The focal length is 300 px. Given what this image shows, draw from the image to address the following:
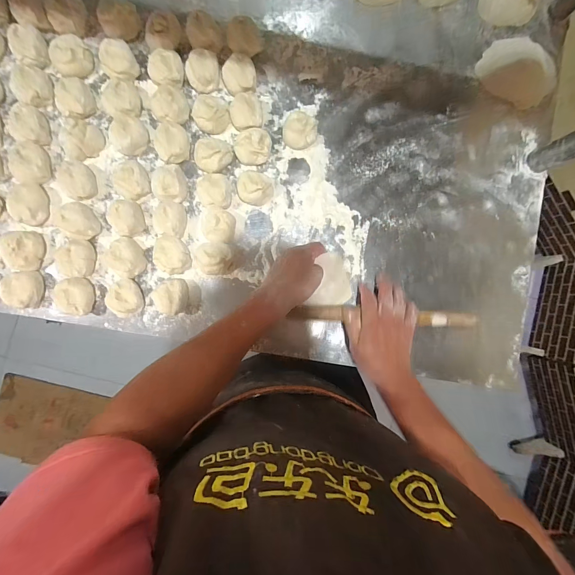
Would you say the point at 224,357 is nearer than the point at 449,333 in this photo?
Yes

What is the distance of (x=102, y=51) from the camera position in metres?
0.42

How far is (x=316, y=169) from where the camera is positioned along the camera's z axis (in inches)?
18.74

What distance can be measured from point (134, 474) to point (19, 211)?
0.41 metres

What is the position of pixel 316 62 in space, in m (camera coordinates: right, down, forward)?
(0.046, -0.354, 0.474)

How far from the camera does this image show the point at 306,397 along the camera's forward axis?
0.37m

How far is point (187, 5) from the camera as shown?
1.479 ft

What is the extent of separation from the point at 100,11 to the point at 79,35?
0.152 ft

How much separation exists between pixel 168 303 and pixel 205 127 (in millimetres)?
266

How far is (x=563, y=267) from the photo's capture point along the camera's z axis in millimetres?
1157

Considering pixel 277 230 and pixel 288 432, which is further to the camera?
pixel 277 230

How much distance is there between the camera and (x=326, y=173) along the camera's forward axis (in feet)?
1.57

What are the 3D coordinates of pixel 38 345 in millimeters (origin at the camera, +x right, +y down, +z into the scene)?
(-1045, 244, 1261)

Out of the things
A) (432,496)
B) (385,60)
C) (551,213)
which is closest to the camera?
(432,496)

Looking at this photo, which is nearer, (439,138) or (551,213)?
(439,138)

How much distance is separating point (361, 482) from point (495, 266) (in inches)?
17.52

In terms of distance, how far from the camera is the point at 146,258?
457mm

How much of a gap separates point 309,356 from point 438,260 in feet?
0.88

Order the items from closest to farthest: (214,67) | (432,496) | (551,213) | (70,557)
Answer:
(70,557) → (432,496) → (214,67) → (551,213)

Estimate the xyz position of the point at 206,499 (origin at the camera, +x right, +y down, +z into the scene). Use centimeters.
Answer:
(-5.0, 13.0, 18.5)

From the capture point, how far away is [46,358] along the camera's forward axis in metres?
1.29

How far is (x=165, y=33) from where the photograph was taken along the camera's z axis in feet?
1.41

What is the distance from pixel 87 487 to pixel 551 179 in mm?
1414
